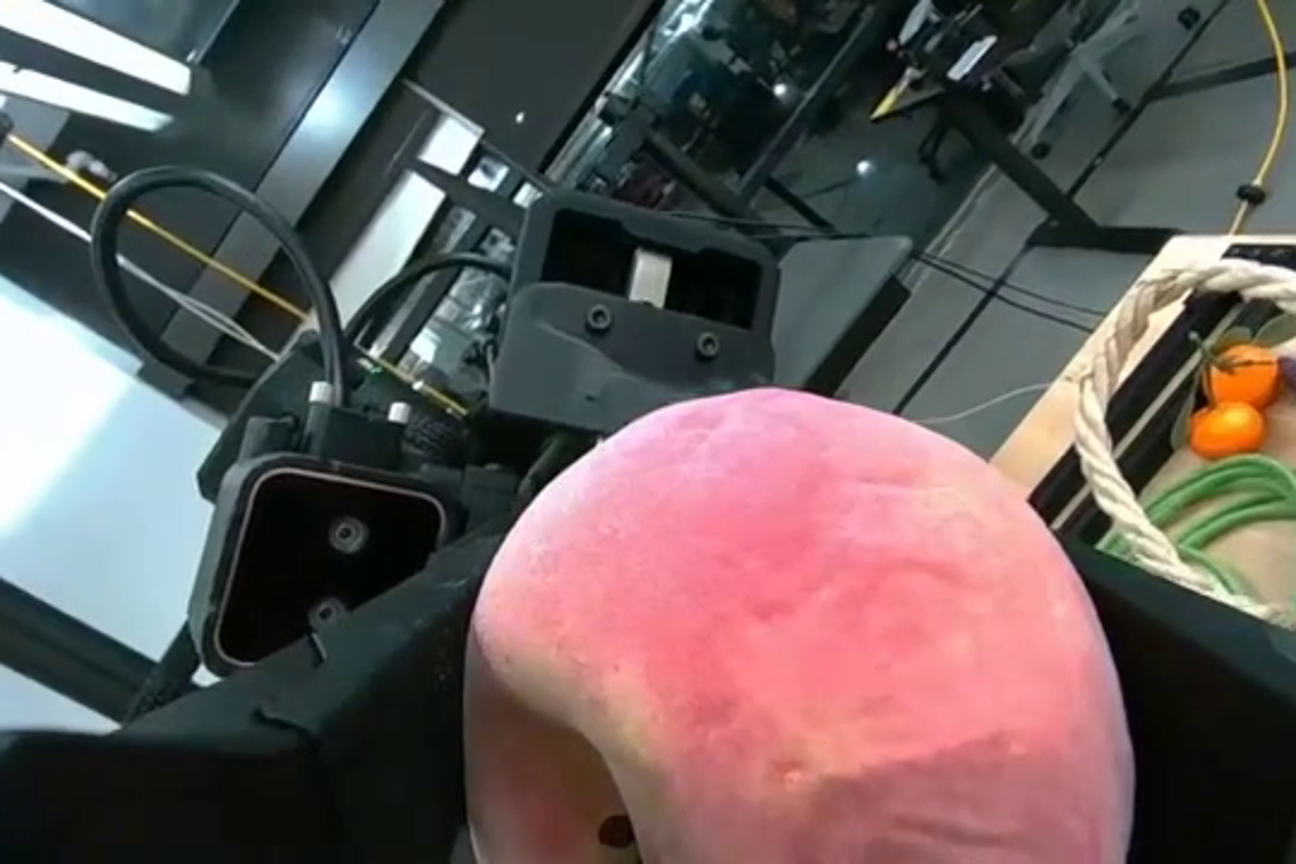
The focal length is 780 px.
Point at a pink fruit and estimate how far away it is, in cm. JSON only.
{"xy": [790, 668], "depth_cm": 7.0}
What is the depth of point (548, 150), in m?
3.260
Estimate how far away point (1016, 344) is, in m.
2.438
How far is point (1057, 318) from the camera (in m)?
2.337
